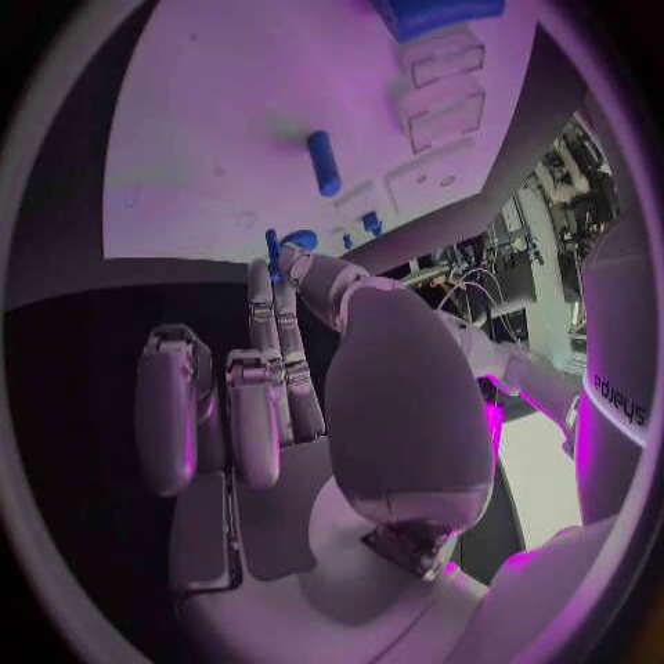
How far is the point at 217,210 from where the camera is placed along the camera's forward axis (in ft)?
0.469

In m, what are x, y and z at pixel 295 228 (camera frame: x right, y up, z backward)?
(-0.043, 0.111, -0.234)

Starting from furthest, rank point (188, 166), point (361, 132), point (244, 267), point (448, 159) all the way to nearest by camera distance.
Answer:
1. point (244, 267)
2. point (448, 159)
3. point (361, 132)
4. point (188, 166)

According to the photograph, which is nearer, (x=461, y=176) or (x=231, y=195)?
(x=231, y=195)

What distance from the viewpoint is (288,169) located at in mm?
131

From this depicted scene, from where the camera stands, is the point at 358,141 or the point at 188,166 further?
the point at 358,141

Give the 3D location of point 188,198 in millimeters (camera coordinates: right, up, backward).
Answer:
(-112, 86, -111)

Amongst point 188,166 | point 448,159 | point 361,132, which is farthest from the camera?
point 448,159

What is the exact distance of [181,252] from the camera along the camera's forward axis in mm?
172

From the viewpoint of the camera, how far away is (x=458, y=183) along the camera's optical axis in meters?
0.200

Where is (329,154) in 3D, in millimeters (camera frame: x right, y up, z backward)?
(2, 94, -102)

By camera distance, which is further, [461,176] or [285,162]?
[461,176]

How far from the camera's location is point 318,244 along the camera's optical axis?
0.307 metres

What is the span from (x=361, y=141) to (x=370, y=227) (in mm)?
118

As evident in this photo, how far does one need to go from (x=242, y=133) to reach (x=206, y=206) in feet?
0.236

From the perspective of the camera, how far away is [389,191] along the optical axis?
201mm

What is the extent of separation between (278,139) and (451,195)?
0.921ft

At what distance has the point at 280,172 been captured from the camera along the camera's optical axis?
0.131 meters

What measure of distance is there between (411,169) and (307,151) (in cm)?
12.2

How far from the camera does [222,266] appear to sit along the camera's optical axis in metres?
0.260

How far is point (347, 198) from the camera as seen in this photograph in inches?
7.96

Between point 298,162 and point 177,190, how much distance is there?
9.7 centimetres

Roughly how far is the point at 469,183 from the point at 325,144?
25.8 cm
